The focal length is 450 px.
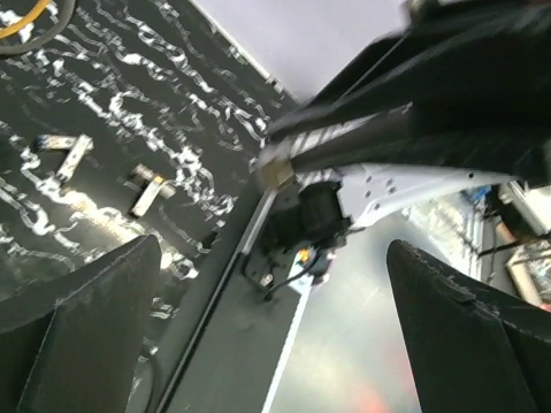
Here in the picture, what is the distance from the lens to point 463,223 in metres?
1.094

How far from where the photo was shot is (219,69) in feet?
2.325

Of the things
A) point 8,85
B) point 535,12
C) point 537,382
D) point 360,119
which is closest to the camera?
point 537,382

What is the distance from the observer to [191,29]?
69.6 centimetres

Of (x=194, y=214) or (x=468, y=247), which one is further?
(x=468, y=247)

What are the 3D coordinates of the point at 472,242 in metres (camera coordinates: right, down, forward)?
(0.483, 0.087, 1.098)

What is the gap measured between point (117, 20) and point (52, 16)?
0.089 meters

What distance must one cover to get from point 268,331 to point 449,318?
541mm

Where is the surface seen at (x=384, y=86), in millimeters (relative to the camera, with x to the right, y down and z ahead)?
(42, -47, 172)

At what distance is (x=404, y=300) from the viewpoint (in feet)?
0.429

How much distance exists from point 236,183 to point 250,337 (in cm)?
21.8

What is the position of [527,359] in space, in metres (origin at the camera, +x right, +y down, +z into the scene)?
(0.038, 0.023, 0.068)

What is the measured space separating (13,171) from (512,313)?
0.500 meters

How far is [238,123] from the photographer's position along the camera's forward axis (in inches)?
27.56

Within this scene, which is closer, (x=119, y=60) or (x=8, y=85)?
(x=8, y=85)

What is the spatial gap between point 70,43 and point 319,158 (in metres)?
0.480

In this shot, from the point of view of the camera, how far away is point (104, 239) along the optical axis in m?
0.508

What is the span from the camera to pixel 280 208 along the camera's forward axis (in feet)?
2.249

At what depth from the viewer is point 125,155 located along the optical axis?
1.826 feet

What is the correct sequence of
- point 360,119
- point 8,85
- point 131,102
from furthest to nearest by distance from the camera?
point 131,102 > point 8,85 > point 360,119

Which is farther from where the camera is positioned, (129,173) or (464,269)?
(464,269)

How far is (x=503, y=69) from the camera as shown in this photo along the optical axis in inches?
5.55

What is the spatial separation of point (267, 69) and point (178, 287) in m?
0.435
